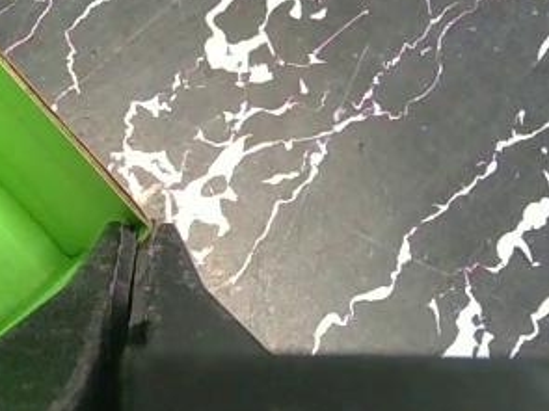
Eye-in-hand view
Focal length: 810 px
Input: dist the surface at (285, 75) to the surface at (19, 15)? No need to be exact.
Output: 91 mm
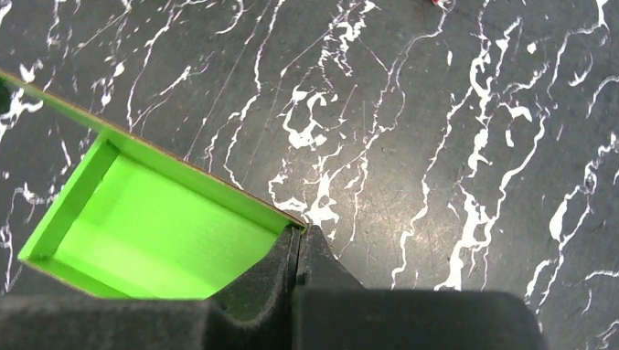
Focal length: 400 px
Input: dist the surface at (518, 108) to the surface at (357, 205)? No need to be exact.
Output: 131 mm
